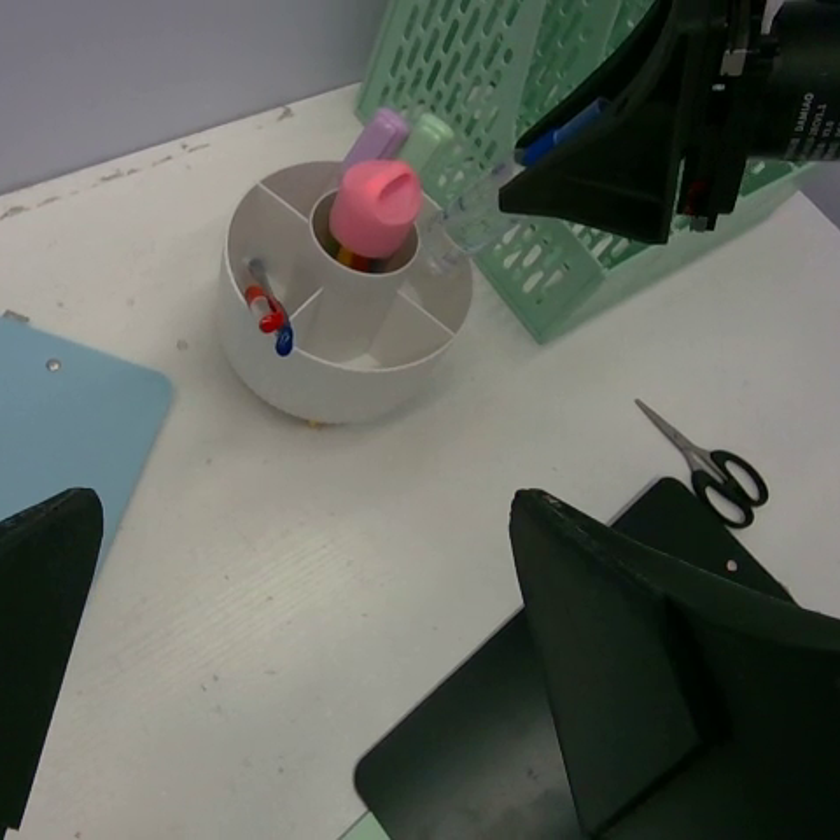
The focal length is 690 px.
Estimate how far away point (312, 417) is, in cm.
41.7
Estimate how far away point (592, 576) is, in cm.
10.4
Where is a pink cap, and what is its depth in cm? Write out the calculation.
Position in the image: (378, 205)
Edges: (353, 250), (398, 161)
Apparent span = √((398 - 353)² + (250 - 161)²) = 100 px
Real span ≈ 4.8 cm
Depth = focal length · real span / apparent span = 690 · 4.8 / 100 = 33.1 cm
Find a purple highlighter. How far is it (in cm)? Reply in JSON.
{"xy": [385, 132], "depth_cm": 39.0}
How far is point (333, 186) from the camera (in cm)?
42.6
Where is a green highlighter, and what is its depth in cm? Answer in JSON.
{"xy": [433, 135], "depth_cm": 38.6}
